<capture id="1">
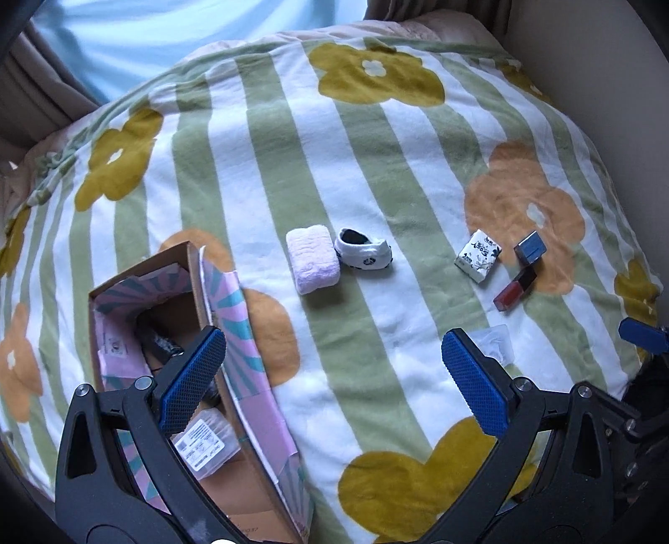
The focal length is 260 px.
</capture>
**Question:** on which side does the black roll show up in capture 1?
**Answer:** left

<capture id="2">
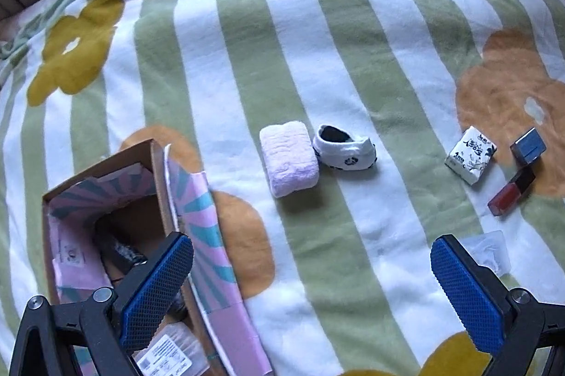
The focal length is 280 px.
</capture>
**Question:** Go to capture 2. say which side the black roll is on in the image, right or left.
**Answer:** left

